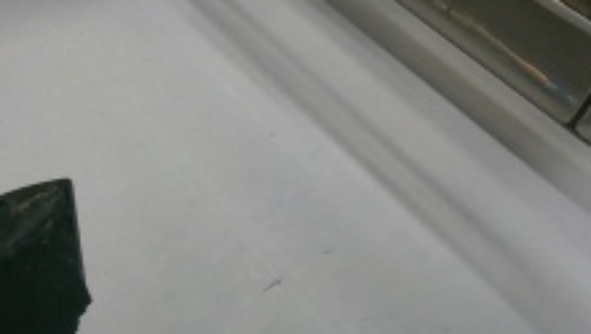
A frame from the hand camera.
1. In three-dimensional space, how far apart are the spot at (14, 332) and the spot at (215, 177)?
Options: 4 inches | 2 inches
4 inches
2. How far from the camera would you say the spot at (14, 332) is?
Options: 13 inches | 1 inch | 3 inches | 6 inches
3 inches
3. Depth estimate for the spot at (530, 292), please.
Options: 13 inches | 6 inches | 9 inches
6 inches
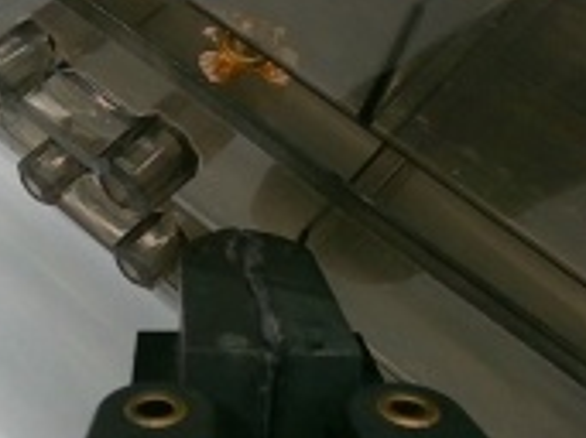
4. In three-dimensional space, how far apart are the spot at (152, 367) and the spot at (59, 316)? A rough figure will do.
3 inches
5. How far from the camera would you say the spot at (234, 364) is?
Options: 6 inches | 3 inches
3 inches
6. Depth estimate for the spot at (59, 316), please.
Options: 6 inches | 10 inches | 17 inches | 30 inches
6 inches
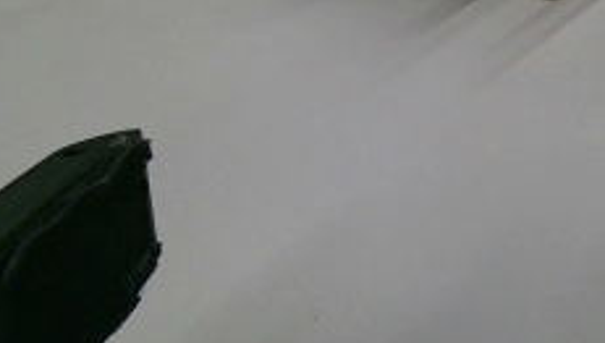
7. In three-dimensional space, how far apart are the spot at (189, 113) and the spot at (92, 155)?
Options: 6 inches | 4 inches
6 inches
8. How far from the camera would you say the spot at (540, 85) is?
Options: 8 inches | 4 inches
8 inches
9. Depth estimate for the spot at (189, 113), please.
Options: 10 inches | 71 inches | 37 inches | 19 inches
10 inches
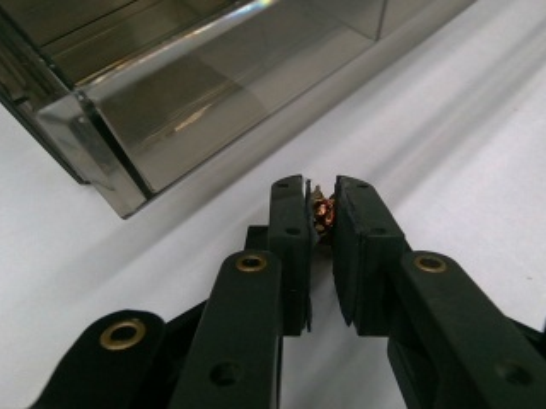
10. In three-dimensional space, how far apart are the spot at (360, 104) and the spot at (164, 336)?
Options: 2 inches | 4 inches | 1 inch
4 inches
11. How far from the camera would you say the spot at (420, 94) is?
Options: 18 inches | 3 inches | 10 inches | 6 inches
6 inches
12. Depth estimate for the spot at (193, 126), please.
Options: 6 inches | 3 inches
3 inches
